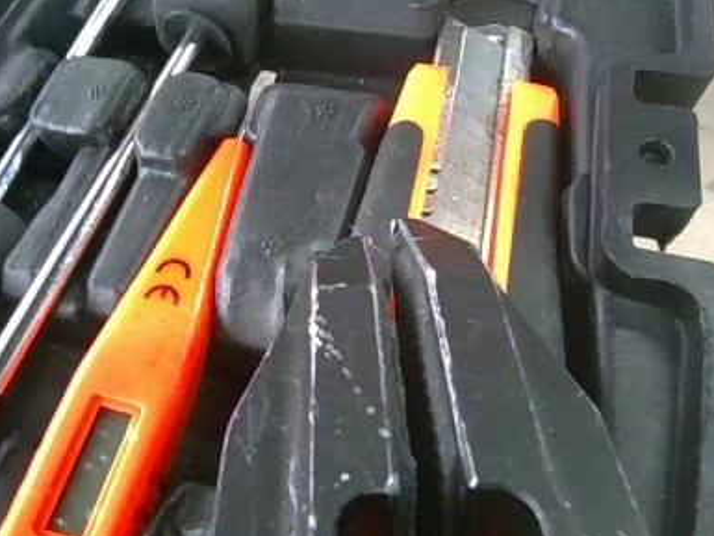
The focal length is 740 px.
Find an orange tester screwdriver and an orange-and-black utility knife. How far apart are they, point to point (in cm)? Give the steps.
Orange tester screwdriver: pixel (125, 403), depth ~ 10.4 cm
Orange-and-black utility knife: pixel (477, 125), depth ~ 12.7 cm
Gap in the image plane ~ 7.0 cm
Depth gap = 12.7 - 10.4 = 2.3 cm
Total distance = sqrt(gap in the image plane**2 + depth gap**2) = sqrt(7.0**2 + 2.3**2) = 7.4 cm
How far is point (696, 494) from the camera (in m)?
0.08
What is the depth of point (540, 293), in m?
0.11
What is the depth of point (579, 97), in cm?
12.8
